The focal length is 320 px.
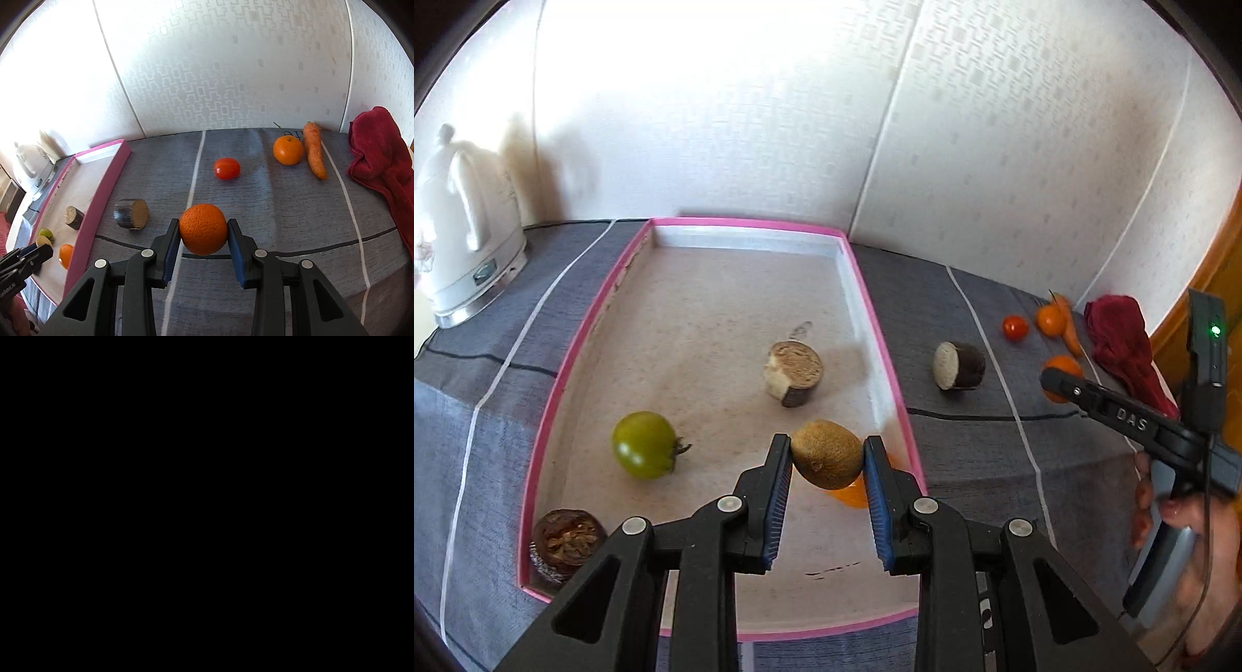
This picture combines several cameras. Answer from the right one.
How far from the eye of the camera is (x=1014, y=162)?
246 mm

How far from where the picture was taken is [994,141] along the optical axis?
232 mm

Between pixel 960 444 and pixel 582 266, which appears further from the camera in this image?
pixel 582 266

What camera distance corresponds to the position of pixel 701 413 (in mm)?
169

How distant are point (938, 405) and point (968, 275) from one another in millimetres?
222

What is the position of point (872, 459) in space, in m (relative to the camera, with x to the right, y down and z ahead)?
(0.016, 0.033, 0.101)

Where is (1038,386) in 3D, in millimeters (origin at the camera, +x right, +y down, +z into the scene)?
(204, 26, 252)

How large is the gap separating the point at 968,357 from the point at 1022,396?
0.089 m

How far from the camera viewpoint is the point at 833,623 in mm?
111

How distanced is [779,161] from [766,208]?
0.174 ft

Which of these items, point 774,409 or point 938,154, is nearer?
point 774,409

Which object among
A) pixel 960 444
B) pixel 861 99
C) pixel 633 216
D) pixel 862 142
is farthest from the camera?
pixel 633 216

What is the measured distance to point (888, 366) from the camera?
7.28 inches

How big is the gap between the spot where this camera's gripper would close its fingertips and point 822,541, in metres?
0.055

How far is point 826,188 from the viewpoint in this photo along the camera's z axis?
0.936 feet

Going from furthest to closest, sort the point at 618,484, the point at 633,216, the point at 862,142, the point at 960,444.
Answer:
the point at 633,216 → the point at 862,142 → the point at 960,444 → the point at 618,484

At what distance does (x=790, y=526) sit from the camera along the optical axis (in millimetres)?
140

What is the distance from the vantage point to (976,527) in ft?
0.224

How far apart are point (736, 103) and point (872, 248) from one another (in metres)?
0.212

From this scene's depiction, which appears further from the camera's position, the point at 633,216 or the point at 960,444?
the point at 633,216

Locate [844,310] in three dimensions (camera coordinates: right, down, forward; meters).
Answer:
(0.015, -0.040, 0.253)

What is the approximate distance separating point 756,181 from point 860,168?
0.103 m

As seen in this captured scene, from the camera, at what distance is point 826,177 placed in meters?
0.276

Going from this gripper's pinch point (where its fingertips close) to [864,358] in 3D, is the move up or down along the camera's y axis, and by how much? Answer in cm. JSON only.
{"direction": "up", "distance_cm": 3.6}

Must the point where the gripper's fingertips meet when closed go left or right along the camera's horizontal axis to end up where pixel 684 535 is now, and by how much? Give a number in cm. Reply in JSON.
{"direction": "left", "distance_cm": 3.6}

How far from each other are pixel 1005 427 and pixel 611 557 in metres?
0.248

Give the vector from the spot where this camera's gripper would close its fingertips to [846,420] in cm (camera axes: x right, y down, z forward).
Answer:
(1.3, 0.2, 5.7)
